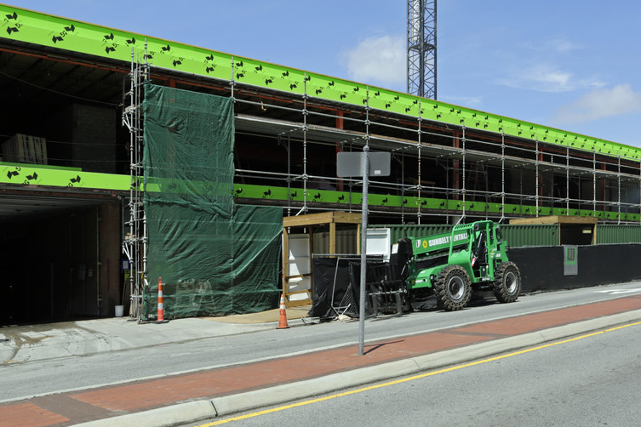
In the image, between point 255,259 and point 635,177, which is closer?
point 255,259

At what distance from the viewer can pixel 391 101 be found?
27.2m

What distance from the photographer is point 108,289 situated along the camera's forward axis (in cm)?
2096

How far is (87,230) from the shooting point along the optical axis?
74.8 ft

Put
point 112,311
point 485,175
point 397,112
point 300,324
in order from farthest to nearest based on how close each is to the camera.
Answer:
point 485,175 → point 397,112 → point 112,311 → point 300,324

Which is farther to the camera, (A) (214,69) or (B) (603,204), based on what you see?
(B) (603,204)

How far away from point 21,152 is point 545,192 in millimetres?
32445

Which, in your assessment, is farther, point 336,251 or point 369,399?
point 336,251

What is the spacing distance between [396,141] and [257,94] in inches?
274

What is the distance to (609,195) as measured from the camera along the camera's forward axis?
47272 mm

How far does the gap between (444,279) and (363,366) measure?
949 cm

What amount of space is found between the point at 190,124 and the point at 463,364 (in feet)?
44.2

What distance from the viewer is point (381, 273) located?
59.0 feet

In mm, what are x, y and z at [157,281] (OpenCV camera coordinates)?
(-4812, 2027, 18812)

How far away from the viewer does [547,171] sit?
38293 mm

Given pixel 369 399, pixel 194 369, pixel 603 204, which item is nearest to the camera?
pixel 369 399

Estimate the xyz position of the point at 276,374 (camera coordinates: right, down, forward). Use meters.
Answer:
(-0.61, 2.23, 8.80)

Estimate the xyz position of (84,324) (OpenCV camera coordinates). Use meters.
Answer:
(-6.94, 3.27, 18.76)

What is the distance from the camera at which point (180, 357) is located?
11.7m

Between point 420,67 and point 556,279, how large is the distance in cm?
3826

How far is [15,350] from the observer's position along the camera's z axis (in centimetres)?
1408

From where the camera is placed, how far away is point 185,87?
72.7ft

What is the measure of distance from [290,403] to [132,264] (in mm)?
13517
